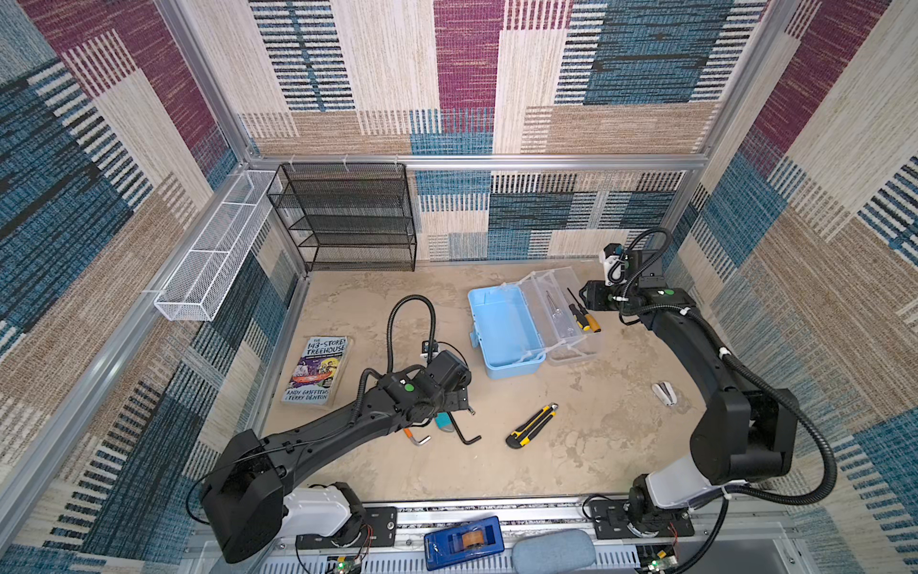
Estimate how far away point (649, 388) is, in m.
0.942
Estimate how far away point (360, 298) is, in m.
1.151
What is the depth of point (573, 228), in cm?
118.6
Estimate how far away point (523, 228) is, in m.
1.182
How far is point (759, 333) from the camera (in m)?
0.818
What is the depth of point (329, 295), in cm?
116.1
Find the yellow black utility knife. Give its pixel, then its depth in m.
(521, 437), 0.854 m
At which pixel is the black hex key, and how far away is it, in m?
(476, 438), 0.865 m
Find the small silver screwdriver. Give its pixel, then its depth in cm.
(556, 313), 95.1 cm
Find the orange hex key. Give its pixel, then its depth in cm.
(408, 432), 87.2 cm
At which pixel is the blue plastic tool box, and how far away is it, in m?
(505, 328), 1.065 m
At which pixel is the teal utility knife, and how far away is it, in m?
(443, 421), 0.885 m
